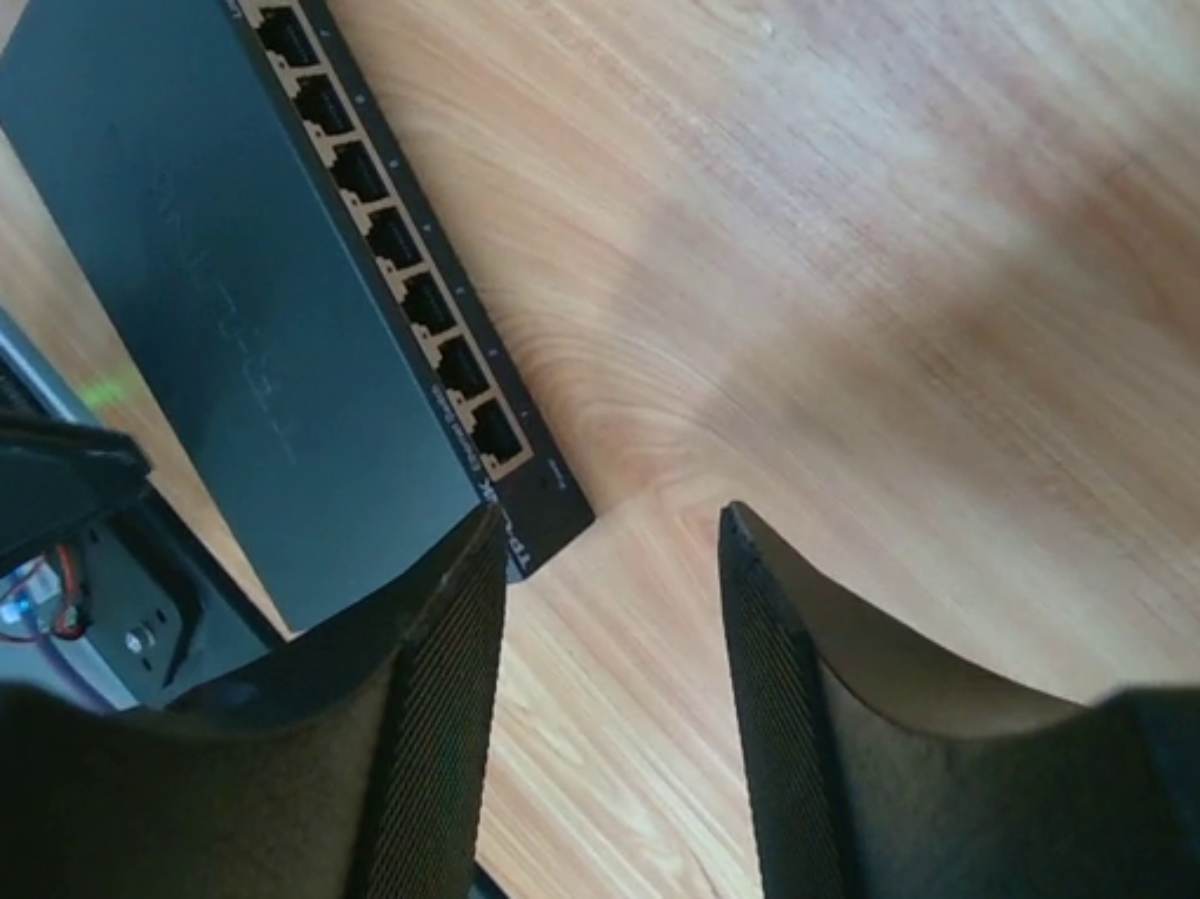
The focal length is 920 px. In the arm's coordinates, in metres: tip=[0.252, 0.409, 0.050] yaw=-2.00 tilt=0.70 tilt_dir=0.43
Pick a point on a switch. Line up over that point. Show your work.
Switch: pixel (210, 241)
Spot straight below the gripper: (708, 446)
Error right in the picture ≈ -0.109 m
Error up in the picture ≈ 0.031 m
Picture right, in the arm's axes = (cos(yaw), sin(yaw)) = (cos(-2.00), sin(-2.00)) = (-0.416, -0.909)
Picture up, in the arm's axes = (-sin(yaw), cos(yaw)) = (0.909, -0.416)
Move = error right · picture right + error up · picture up = -0.109 · (-0.416, -0.909) + 0.031 · (0.909, -0.416) = (0.074, 0.086) m
Goal = tip + move = (0.252, 0.409) + (0.074, 0.086) = (0.326, 0.495) m
Length of the move = √(0.074² + 0.086²) = 0.113 m
Lined up before moving (within 0.02 m)? 0.113 ≥ 0.02, so no
